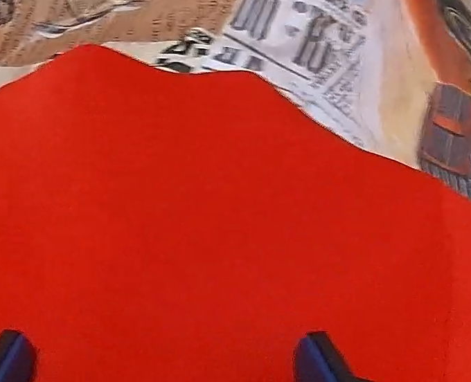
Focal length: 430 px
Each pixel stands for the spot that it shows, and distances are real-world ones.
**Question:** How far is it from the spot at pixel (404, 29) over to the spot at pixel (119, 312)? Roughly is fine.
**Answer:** approx. 39 centimetres

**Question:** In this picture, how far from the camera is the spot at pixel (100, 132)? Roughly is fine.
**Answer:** approx. 18 centimetres

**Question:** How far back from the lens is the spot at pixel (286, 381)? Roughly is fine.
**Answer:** approx. 12 centimetres

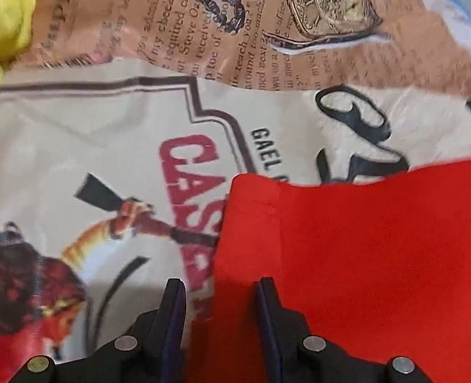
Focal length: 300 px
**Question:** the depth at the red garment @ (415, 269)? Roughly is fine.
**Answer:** approx. 11 centimetres

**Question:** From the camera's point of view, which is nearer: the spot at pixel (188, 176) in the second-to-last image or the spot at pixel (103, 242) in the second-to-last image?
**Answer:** the spot at pixel (103, 242) in the second-to-last image

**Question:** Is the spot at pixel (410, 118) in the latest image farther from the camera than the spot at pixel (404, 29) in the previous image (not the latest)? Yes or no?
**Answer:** no

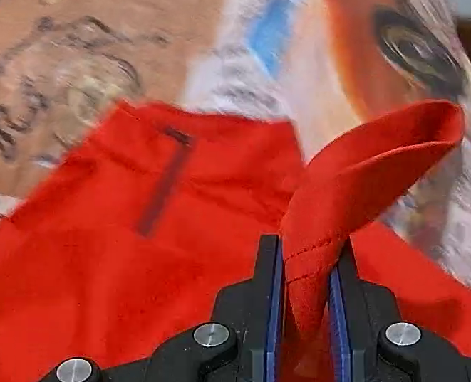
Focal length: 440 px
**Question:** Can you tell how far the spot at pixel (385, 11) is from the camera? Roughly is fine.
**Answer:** approx. 52 centimetres

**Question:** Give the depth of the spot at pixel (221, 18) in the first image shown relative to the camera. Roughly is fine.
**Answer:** approx. 31 centimetres

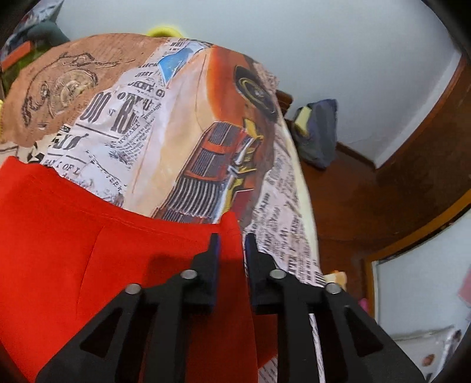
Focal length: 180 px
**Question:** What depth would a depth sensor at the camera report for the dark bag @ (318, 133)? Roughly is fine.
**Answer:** approx. 101 centimetres

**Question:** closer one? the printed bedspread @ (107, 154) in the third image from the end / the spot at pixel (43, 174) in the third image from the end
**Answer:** the spot at pixel (43, 174) in the third image from the end

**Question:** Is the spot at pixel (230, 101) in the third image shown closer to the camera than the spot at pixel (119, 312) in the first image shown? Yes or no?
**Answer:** no

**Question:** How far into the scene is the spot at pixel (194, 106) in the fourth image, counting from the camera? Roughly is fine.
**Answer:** approx. 26 centimetres

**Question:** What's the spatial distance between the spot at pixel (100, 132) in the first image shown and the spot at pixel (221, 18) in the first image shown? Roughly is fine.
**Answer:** approx. 18 centimetres

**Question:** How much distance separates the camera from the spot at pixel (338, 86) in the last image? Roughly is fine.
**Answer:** approx. 93 centimetres

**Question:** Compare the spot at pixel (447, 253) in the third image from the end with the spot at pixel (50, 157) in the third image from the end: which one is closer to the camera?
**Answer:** the spot at pixel (447, 253) in the third image from the end

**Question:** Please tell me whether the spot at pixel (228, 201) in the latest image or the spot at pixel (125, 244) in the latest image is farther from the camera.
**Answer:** the spot at pixel (228, 201) in the latest image

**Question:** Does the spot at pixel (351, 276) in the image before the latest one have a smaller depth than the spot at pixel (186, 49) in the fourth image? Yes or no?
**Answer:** yes

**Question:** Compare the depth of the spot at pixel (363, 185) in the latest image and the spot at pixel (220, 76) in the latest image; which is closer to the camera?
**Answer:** the spot at pixel (220, 76) in the latest image

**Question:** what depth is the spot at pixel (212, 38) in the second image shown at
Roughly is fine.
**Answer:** approx. 21 centimetres

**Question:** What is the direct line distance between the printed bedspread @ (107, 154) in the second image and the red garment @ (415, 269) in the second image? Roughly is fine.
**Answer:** approx. 18 centimetres

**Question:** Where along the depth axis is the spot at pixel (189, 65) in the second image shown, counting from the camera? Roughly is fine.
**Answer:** approx. 21 centimetres

